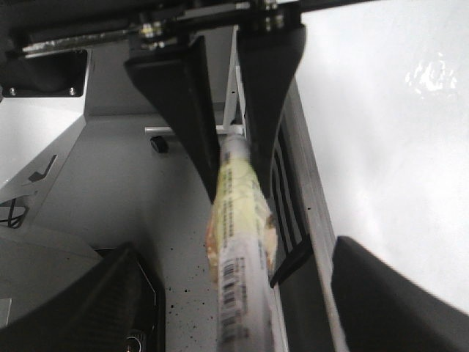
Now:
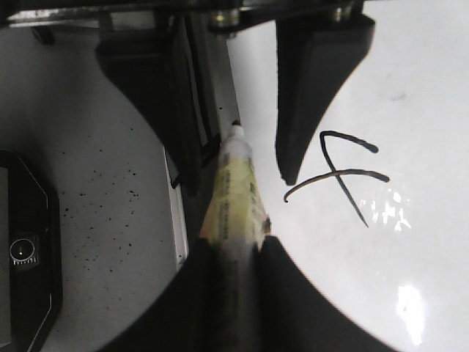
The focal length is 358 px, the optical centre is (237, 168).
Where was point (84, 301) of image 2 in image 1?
out of view
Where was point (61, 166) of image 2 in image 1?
[169, 262]
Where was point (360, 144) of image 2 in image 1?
out of view
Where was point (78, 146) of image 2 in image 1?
[184, 242]
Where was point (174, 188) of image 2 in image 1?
[273, 288]
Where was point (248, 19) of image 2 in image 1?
moved
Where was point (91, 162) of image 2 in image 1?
[196, 257]
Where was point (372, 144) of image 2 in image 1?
out of view
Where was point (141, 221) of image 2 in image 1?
hidden
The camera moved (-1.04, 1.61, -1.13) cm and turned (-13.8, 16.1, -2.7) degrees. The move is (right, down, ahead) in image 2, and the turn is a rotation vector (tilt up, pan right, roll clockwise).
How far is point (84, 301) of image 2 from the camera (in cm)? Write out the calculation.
In image 1: out of view, so can't triangulate
Depth: about 96.8 cm
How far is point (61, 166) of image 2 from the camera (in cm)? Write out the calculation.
In image 1: (169, 262)
Lens distortion: small
Without the rotation = (169, 262) rotated by (13.8, -16.1, 2.7) degrees = (57, 172)
Shift in y = 172 - 166 = 6 px, too small to triangulate
Depth: about 103.6 cm
